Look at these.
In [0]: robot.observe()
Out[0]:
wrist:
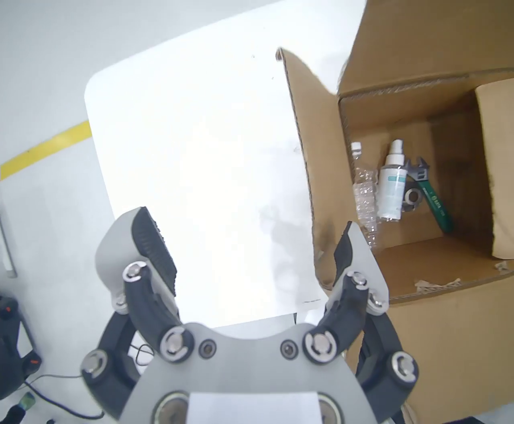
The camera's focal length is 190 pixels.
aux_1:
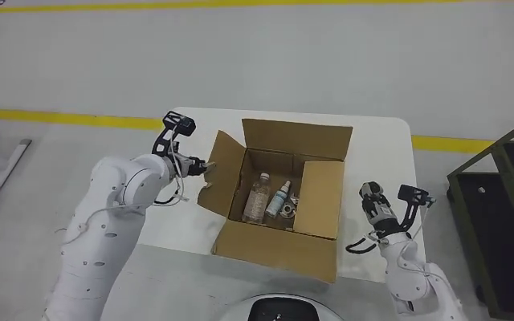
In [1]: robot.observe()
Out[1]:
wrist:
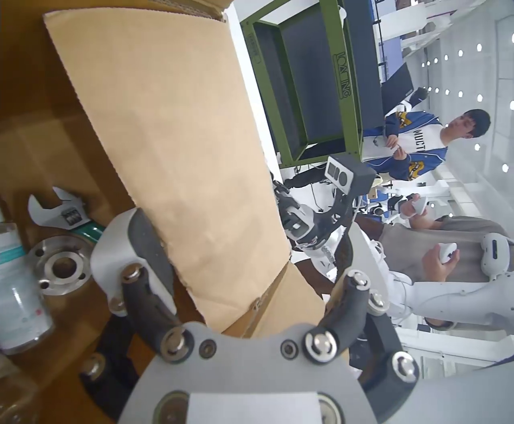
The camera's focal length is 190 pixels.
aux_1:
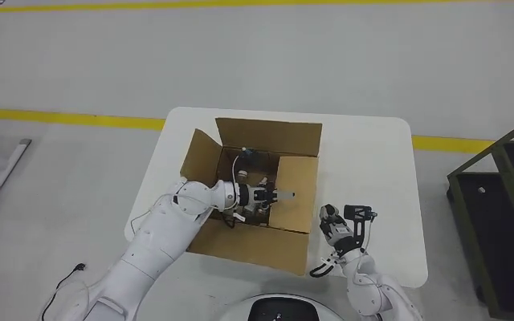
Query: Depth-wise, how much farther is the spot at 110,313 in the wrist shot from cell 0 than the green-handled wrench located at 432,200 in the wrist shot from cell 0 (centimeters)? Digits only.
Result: 75.5
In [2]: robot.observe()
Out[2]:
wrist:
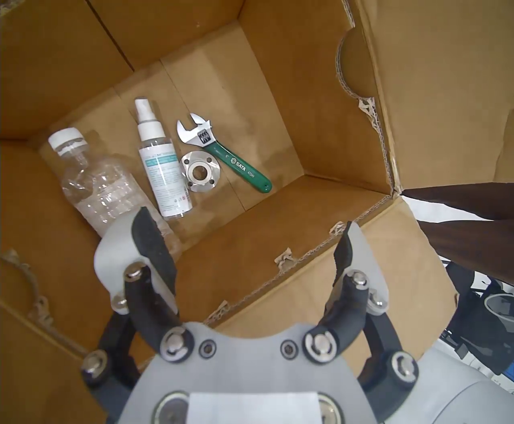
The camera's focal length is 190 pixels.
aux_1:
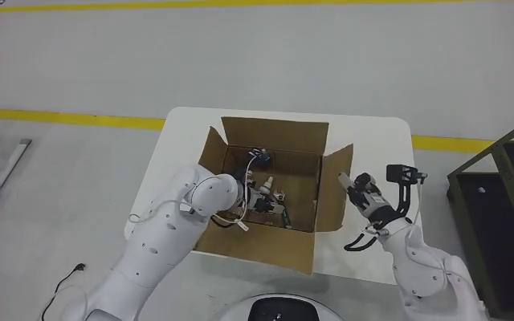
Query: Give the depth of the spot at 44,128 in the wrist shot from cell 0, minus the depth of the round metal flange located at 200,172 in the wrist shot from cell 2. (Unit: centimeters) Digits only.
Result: 78.4
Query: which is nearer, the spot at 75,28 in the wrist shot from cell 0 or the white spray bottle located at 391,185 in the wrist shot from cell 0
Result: white spray bottle located at 391,185 in the wrist shot from cell 0
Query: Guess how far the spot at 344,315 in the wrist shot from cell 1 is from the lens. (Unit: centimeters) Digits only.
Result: 6.8
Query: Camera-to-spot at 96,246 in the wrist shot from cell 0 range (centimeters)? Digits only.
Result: 106.3
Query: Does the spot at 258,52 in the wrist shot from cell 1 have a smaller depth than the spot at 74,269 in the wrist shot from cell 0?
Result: yes
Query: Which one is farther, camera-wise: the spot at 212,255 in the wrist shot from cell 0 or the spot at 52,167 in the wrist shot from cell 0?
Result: spot at 52,167 in the wrist shot from cell 0
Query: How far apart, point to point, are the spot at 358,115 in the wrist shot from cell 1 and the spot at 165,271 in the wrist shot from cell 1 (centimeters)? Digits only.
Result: 128.1
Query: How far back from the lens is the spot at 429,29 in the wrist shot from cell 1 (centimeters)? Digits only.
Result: 327.7
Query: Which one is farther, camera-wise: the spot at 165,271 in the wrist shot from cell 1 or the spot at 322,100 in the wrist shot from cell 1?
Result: spot at 322,100 in the wrist shot from cell 1
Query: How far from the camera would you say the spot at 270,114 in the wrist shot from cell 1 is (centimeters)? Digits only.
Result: 92.1
